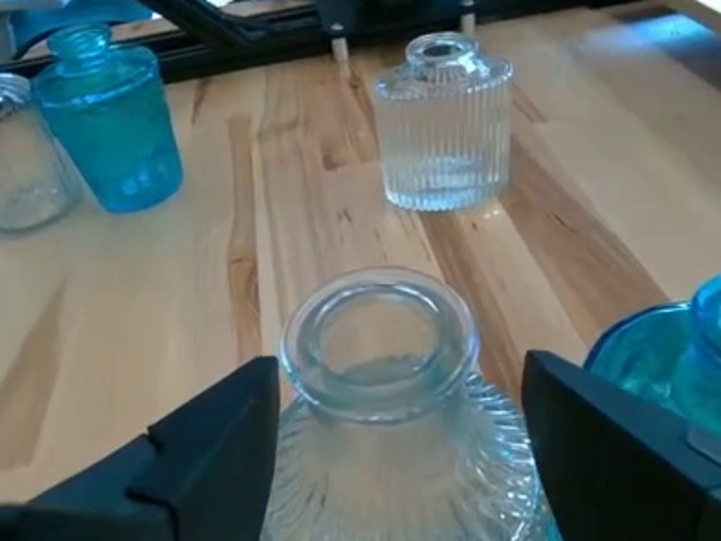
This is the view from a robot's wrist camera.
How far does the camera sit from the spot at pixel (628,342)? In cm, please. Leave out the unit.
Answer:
13.5
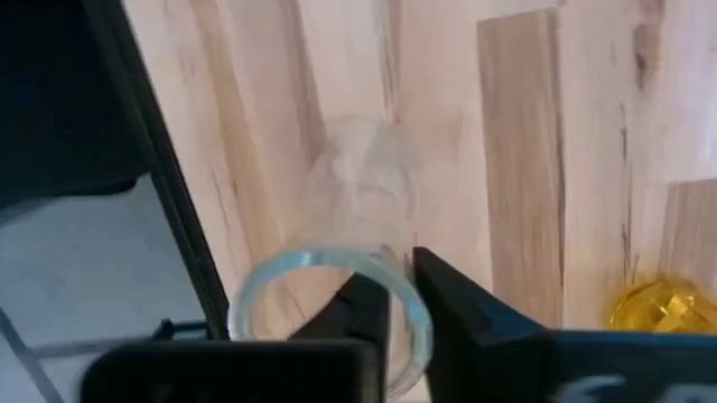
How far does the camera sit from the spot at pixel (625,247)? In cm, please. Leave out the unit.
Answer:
21.7
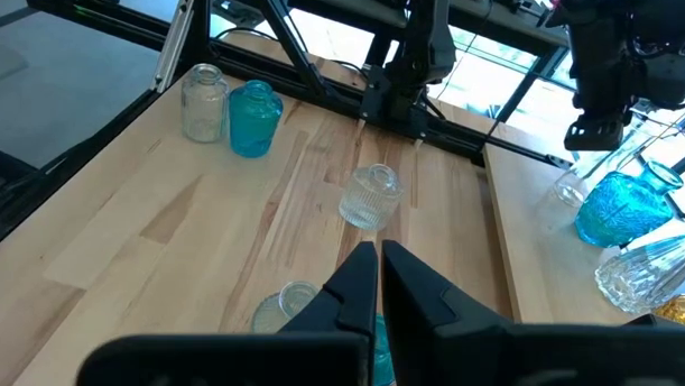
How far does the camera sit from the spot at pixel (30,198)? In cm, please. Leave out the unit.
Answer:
37.4
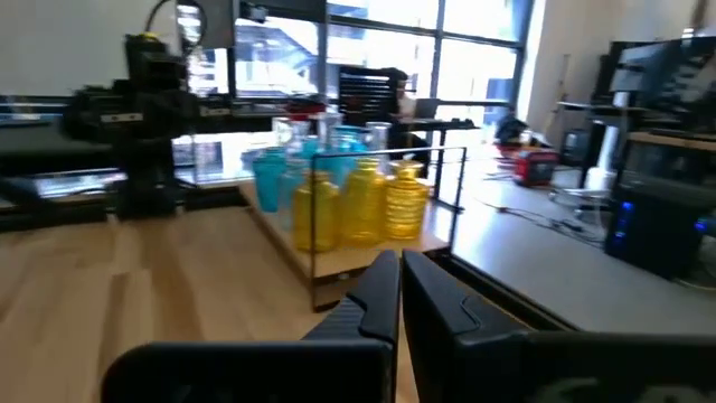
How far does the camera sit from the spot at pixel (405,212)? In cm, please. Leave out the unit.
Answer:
49.5
